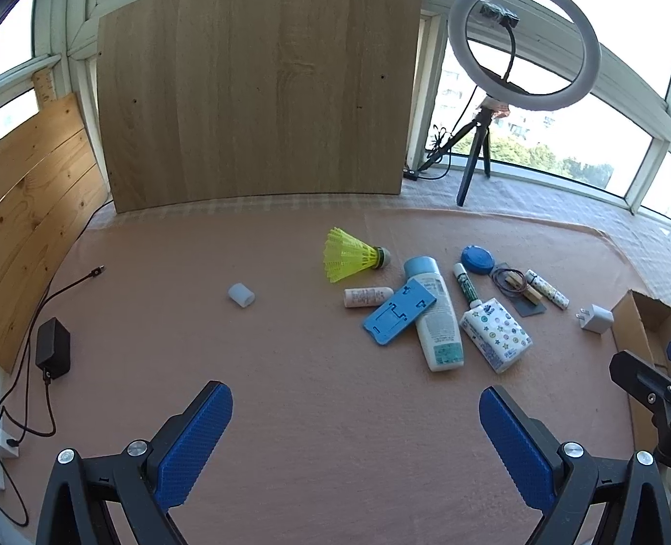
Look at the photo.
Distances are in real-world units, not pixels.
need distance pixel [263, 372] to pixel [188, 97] 43.1 cm
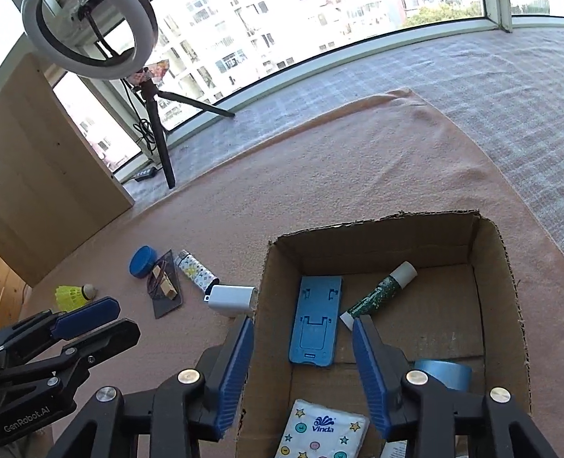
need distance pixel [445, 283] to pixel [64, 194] 67.3 cm
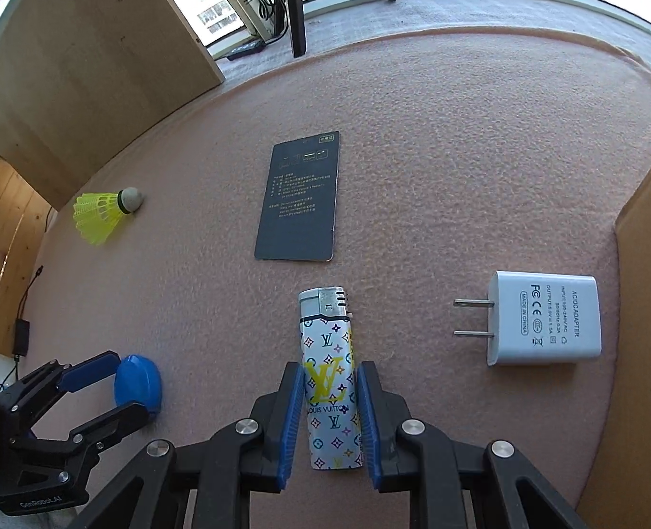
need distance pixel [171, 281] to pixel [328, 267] 12.4 cm
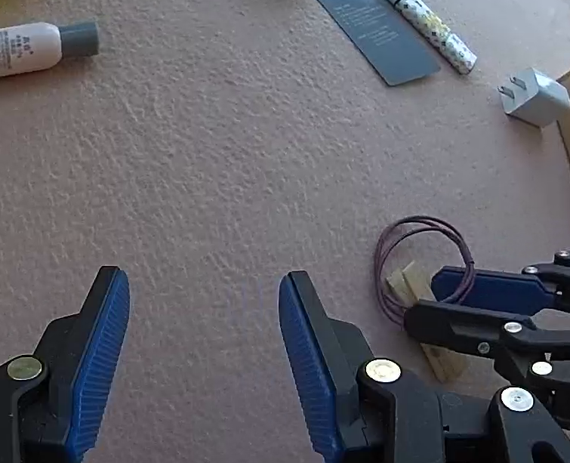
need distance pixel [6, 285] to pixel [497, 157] 28.4 cm
